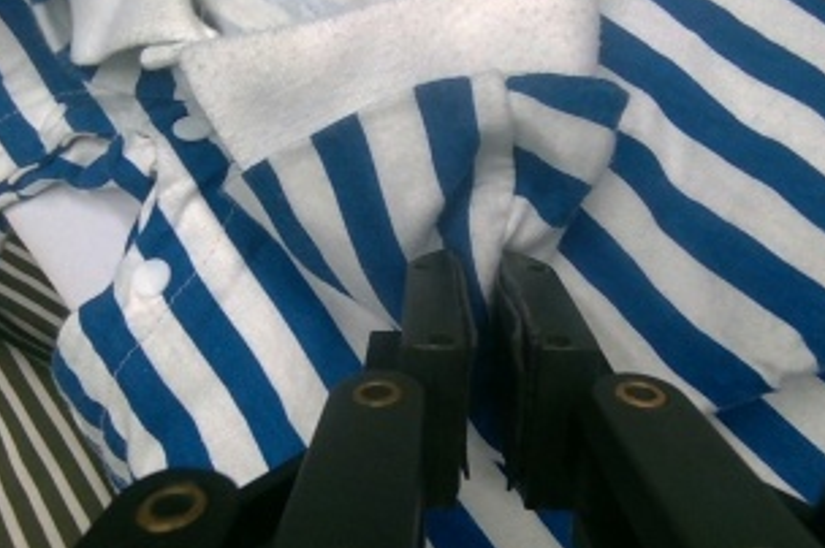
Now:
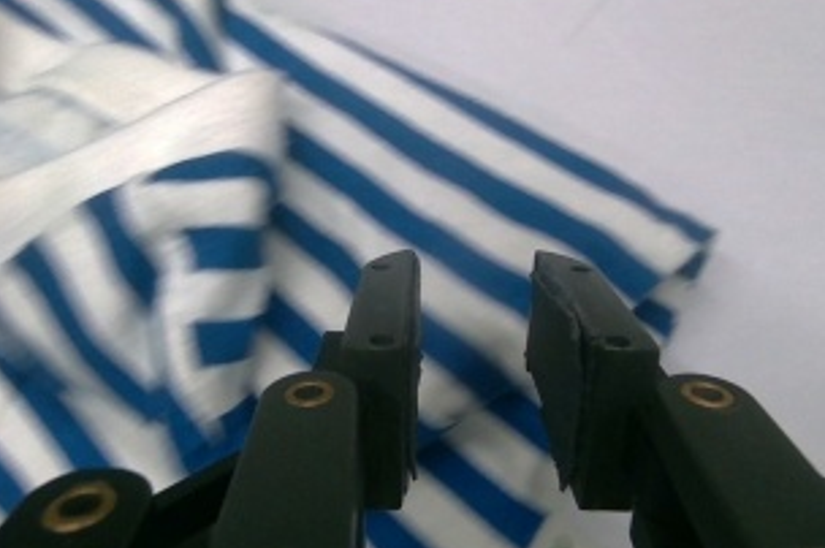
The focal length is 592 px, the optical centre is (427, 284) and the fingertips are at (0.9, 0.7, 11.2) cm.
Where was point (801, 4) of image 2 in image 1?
out of view
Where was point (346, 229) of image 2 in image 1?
[643, 133]
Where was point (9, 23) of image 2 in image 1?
out of view
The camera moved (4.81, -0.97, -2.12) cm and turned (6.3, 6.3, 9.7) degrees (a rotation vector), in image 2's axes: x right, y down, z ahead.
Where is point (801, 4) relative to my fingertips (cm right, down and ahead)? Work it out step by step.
Same point in image 1: out of view, so can't triangulate
Depth: about 17.6 cm
Right of the camera: about 11.3 cm
Down from the camera: about -8.4 cm
From the fingertips = (right, down, depth) - fingertips = (11.3, -8.4, 17.6) - (0.9, 0.7, 11.2) = (10.4, -9.1, 6.4) cm
Between the fingers? no
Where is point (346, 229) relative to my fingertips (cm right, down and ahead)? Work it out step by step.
Same point in image 1: (643, 133)
Lens distortion: small
Without the rotation = (643, 133) rotated by (-6.3, -6.3, -9.7) degrees = (547, 177)
Shift in x = 547 - 346 = 201 px
Pixels from centre = 547 - 427 = 120 px
Depth = (focal length * move right - pixels from centre * move ahead) / shift = (592 * 4.81 - 120 * (-2.12)) / 201 = (2847.52 - (-254.4)) / 201 = 3101.92 / 201 = 15.4 cm
Right of the camera = (x - centre x) * depth / focal length = (346 - 427) * 15.4 / 592 = -2.1 cm
Down from the camera = (y - centre y) * depth / focal length = (229 - 284) * 15.4 / 592 = -1.4 cm
From the fingertips = (right, down, depth) - fingertips = (-2.1, -1.4, 15.4) - (0.9, 0.7, 11.2) = (-3.0, -2.1, 4.2) cm
Between the fingers? no
